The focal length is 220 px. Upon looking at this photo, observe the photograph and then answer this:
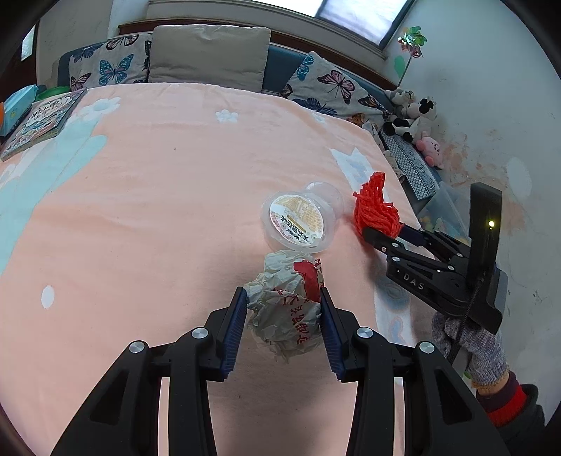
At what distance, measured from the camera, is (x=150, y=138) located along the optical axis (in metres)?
0.232

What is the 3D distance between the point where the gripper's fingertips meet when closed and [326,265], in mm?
101

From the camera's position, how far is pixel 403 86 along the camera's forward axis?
1097 millimetres

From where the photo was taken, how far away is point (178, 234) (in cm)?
18.2

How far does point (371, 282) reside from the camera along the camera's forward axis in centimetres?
22.8

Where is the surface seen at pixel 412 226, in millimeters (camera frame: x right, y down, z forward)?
(227, -22, 321)

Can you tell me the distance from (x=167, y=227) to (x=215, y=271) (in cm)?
6.2

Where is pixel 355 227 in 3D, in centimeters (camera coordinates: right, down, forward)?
(9.7, -1.4, 26.5)

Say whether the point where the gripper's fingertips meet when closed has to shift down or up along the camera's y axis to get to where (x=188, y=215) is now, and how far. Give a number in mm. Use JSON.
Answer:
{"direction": "up", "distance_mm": 57}

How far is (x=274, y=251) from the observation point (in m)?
0.205

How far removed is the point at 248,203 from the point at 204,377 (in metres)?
0.187

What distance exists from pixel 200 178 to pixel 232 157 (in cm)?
5.8

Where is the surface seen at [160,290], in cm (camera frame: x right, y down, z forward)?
(-9.6, 4.1, 15.1)

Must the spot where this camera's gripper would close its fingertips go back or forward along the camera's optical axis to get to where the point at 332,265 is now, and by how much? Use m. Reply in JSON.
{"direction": "forward", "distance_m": 0.090}

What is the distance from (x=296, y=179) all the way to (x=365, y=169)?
170mm

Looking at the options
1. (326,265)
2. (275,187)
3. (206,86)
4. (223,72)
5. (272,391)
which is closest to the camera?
(272,391)

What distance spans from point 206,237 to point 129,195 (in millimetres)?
100

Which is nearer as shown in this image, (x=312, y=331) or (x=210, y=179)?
(x=312, y=331)

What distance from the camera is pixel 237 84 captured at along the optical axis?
2.651 ft

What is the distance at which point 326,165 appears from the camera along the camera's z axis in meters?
0.319

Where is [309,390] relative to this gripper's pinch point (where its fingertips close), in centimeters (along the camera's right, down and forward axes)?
(2.5, 9.1, 1.5)

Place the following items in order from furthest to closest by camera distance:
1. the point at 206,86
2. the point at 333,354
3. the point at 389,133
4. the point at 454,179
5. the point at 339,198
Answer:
the point at 389,133, the point at 454,179, the point at 206,86, the point at 339,198, the point at 333,354

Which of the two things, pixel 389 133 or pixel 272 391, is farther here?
pixel 389 133

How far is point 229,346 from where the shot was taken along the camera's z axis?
0.074 m

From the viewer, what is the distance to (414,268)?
0.156m

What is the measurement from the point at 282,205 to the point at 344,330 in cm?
13.4
